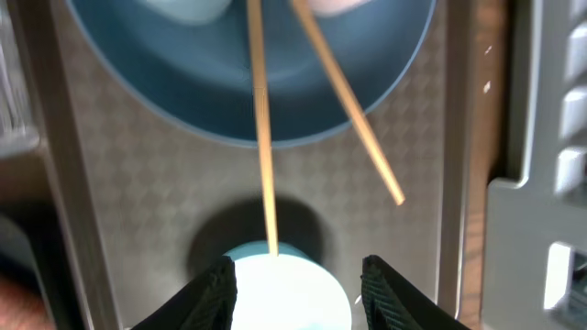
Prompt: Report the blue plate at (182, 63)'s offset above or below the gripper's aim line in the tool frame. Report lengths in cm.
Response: Up by 4.7cm

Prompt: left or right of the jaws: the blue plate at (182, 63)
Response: Left

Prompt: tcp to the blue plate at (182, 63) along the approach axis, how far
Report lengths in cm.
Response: 13.3cm

